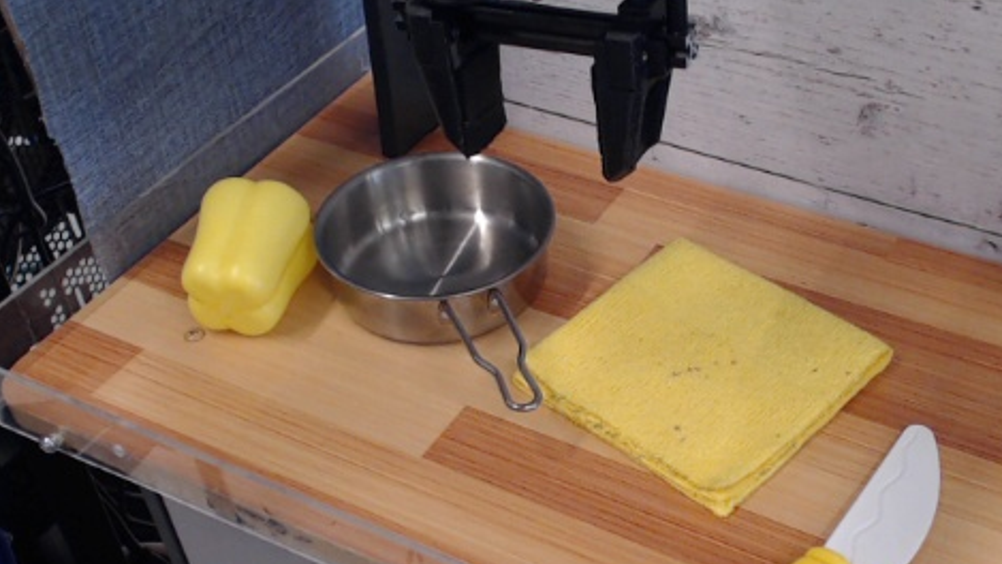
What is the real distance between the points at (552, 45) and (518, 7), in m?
0.017
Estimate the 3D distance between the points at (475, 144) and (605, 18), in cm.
6.6
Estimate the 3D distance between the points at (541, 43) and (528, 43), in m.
0.005
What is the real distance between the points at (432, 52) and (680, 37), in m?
0.082
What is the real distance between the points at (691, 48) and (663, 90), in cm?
2.5
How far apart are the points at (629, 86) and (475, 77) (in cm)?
6.4
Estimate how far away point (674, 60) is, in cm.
38.2
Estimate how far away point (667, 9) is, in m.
0.375
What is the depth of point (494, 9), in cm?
40.2
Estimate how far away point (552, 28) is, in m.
0.393
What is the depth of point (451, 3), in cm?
40.7
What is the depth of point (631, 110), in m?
0.389
